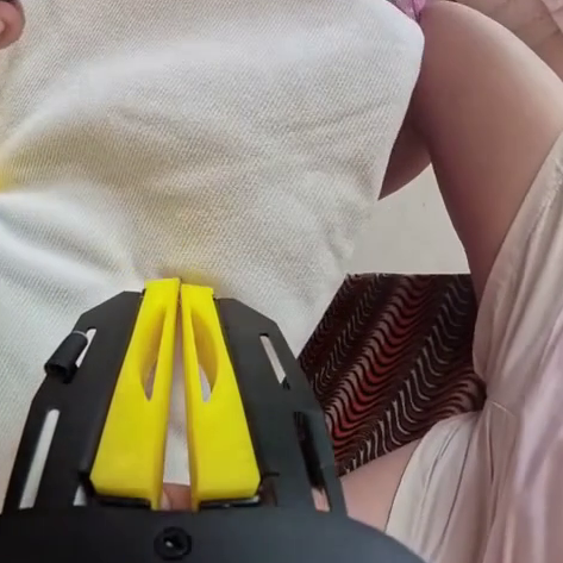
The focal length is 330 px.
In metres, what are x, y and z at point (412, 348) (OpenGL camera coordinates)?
(0.186, -0.091, -0.458)

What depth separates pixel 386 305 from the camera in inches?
22.10

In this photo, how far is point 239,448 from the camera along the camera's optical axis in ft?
0.223

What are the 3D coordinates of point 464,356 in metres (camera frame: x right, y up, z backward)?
(0.223, -0.086, -0.376)

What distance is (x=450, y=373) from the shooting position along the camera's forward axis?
0.381 meters

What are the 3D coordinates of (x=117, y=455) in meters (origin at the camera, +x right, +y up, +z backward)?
(-0.032, -0.037, -0.058)

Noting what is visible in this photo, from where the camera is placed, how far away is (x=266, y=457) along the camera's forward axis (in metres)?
0.067

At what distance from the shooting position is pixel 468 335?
1.259 feet

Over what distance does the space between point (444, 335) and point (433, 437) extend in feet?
0.441

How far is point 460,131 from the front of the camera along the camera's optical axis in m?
0.360

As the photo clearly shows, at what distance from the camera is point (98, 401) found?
0.218 feet

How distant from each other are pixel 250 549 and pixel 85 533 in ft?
0.092

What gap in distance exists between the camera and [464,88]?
0.345m

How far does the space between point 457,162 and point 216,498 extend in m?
0.434

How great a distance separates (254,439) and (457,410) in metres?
0.371

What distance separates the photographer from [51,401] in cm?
6.2

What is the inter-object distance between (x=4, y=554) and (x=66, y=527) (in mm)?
12

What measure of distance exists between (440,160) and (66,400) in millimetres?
475
